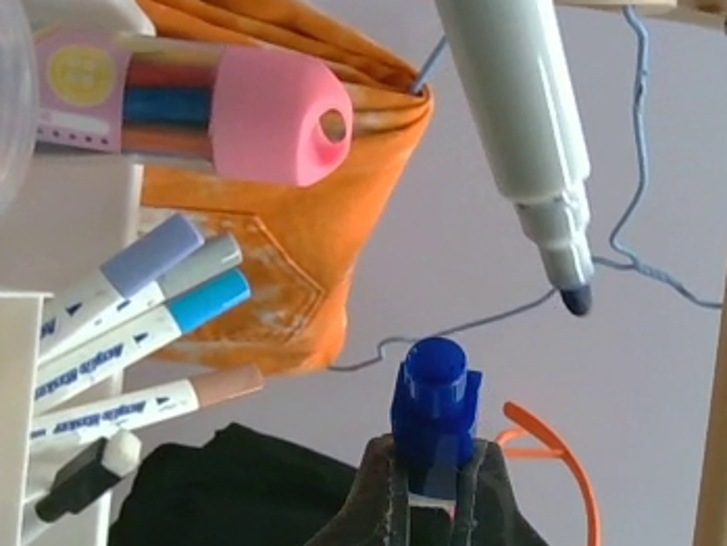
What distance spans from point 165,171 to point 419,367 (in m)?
0.267

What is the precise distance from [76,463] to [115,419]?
0.080 feet

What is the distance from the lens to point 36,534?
0.926 ft

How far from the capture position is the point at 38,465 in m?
0.275

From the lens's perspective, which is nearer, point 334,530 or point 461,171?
point 334,530

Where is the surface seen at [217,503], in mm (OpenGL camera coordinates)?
(-71, -113, -404)

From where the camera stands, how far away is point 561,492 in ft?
2.087

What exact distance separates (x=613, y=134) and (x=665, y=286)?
13.1 centimetres

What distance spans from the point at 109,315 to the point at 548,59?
24.1cm

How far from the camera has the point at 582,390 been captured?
2.168 ft

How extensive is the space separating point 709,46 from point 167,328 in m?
0.533

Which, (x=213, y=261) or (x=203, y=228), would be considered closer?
(x=213, y=261)

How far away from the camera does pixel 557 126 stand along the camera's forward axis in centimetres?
7.2

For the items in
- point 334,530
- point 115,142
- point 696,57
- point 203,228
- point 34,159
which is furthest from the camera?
point 696,57

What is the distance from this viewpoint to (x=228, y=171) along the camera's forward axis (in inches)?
10.85

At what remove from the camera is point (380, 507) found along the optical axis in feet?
0.354

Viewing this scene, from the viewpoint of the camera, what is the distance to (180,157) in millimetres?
276

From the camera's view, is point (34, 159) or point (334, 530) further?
point (34, 159)

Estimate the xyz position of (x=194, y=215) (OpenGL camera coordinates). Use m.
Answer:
(-0.074, 0.025, -0.384)

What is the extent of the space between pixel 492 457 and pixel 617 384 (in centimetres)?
56.4

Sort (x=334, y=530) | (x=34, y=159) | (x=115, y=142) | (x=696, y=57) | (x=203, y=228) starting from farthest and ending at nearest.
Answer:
(x=696, y=57)
(x=203, y=228)
(x=34, y=159)
(x=115, y=142)
(x=334, y=530)

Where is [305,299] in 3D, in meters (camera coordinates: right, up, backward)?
(-0.030, -0.014, -0.441)

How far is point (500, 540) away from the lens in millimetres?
93
